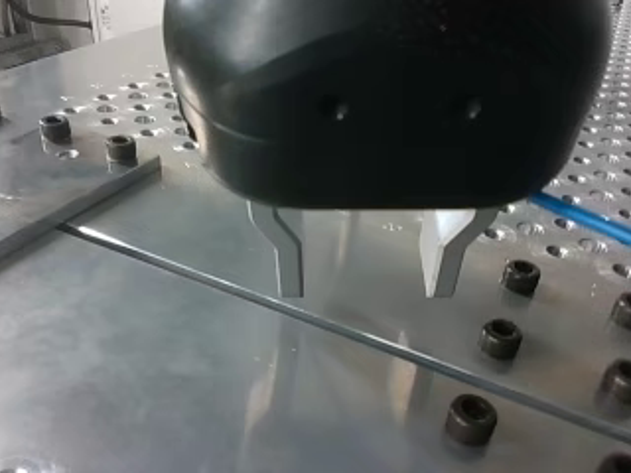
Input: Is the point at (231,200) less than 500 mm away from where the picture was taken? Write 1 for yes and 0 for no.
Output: 1
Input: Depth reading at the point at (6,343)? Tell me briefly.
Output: Around 138 mm.
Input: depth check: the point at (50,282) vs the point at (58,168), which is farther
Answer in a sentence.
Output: That would be the point at (58,168).
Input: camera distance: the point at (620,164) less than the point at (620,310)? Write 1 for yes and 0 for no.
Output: 0
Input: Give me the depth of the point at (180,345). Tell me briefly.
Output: Roughly 141 mm.
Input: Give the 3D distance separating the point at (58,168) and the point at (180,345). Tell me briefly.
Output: Around 95 mm.
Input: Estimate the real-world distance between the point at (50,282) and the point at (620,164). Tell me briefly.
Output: Around 222 mm.
